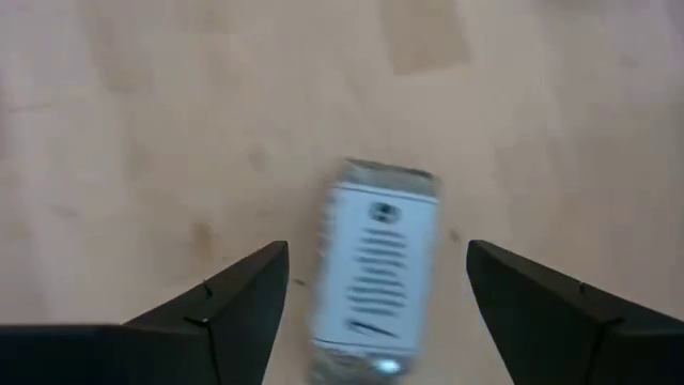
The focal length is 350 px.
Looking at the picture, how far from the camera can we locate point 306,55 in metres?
0.184

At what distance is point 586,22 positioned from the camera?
20.8cm

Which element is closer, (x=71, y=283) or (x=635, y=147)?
(x=71, y=283)

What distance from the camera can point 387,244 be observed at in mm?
139

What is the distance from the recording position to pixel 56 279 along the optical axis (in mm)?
163

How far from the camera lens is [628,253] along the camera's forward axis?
0.204 metres

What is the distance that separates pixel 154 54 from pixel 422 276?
16.9cm

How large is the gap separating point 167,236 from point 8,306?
0.076m

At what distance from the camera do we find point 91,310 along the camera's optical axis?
164 mm

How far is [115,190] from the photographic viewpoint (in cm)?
16.8

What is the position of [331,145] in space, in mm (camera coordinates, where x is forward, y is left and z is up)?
(183, 6, 26)

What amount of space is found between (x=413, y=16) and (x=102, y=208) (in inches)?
7.55

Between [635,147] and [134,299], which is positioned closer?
[134,299]

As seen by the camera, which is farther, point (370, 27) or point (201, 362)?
point (370, 27)

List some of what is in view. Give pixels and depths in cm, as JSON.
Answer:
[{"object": "jar", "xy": [373, 266], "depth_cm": 13.8}]

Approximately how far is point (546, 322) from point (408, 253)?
7.1 centimetres

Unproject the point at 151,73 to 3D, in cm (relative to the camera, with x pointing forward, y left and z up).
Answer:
(17.3, 9.7, 6.2)

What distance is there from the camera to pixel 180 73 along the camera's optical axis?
0.175 metres
